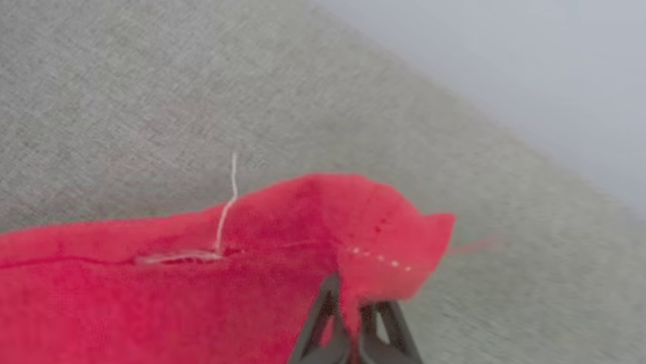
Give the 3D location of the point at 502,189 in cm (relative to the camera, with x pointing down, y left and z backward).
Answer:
(0.4, -8.8, -22.0)

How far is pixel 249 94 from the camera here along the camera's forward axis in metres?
0.213

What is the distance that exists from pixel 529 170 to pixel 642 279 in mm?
79

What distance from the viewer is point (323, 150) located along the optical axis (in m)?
0.209

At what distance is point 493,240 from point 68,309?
180 millimetres

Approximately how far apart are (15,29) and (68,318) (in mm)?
128

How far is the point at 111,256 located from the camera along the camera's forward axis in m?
0.179

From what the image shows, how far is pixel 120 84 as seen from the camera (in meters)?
0.203

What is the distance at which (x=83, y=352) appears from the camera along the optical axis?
168 mm

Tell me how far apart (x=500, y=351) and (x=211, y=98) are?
0.169 metres

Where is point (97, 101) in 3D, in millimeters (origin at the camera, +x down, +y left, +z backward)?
(-34, 95, -198)

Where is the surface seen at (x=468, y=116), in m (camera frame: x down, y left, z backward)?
(-0.033, -0.074, -0.230)

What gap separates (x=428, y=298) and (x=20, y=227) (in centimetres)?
16.4

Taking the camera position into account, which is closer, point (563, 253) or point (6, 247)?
point (6, 247)

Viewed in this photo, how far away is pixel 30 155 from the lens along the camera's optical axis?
0.185 metres

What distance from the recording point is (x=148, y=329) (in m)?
0.175

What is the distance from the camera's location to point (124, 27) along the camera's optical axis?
0.214 metres

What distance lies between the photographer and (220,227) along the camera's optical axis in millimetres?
187

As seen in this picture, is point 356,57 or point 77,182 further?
point 356,57

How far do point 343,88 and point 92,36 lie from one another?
0.115m

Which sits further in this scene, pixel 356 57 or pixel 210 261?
pixel 356 57
